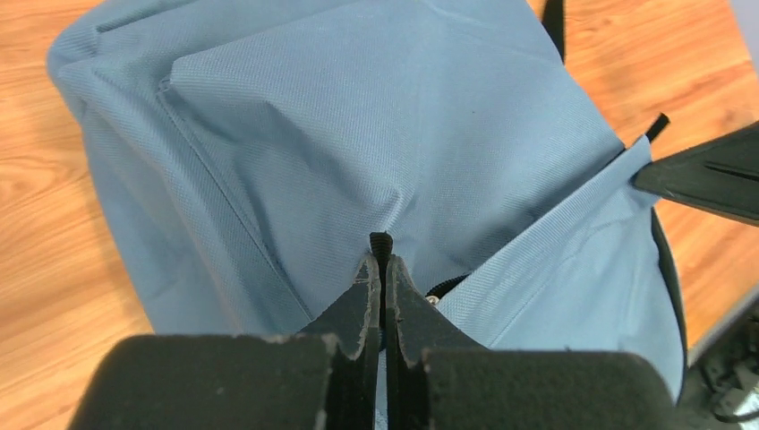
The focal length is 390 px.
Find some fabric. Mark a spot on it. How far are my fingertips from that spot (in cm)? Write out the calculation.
Where the fingertips would meet: pixel (382, 264), depth ~ 14.9 cm
Fabric: pixel (302, 124), depth ~ 18.5 cm
Forward = object depth - fingertip depth = 18.5 - 14.9 = 3.6 cm
Right of the fingertips ~ -3.9 cm
Down from the fingertips ~ -6.3 cm
Total distance = sqrt(forward**2 + right**2 + down**2) = sqrt(3.6**2 + (-3.9)**2 + (-6.3)**2) = 8.2 cm
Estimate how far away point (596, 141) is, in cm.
22.5
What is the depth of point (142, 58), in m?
0.194
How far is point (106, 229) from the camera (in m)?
0.233
